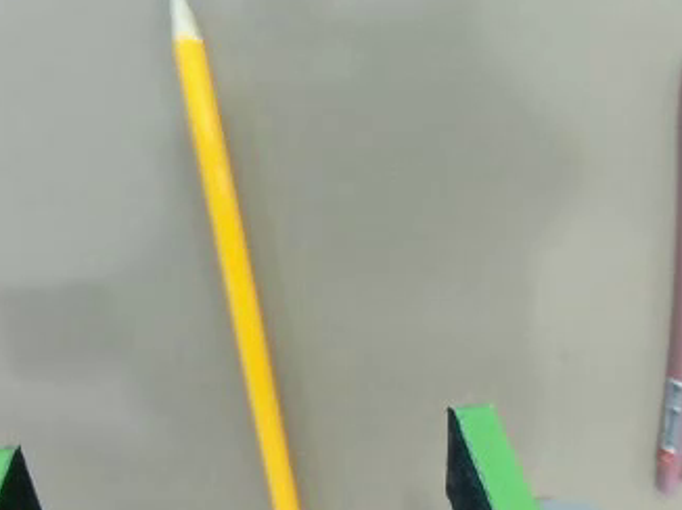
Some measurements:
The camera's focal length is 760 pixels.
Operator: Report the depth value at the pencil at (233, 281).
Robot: 0.211 m
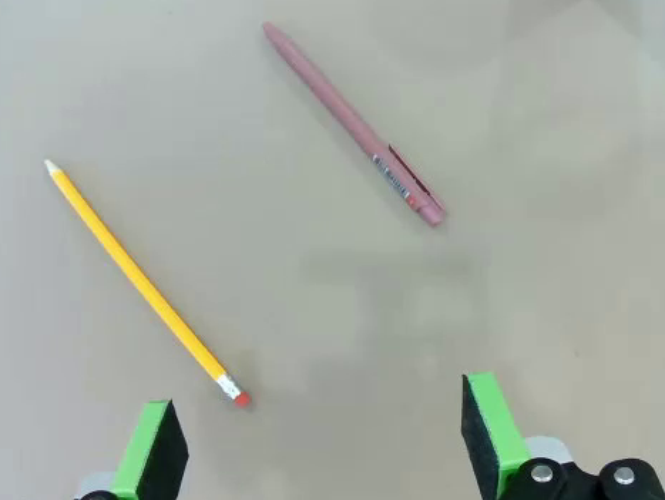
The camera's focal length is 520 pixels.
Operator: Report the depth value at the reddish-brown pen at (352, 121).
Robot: 0.257 m
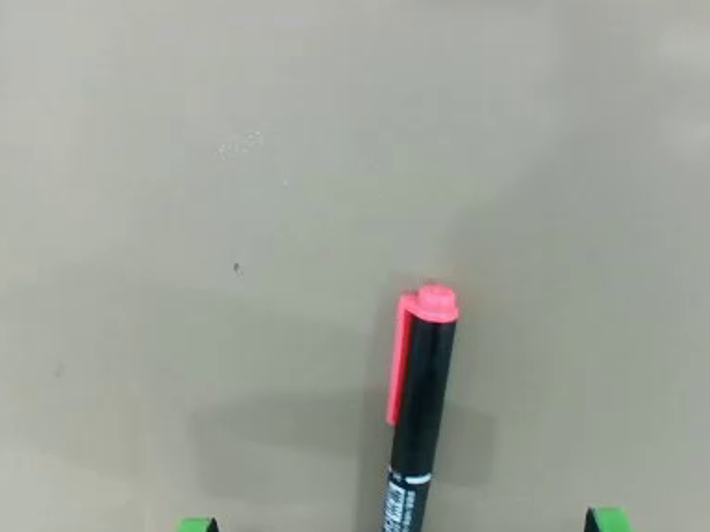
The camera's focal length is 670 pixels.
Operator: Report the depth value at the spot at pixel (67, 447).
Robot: 0.179 m
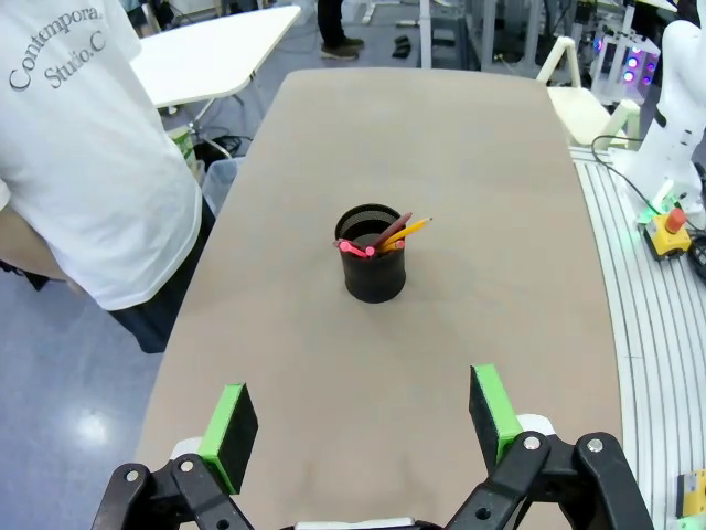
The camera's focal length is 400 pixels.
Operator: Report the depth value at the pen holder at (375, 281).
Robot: 0.480 m
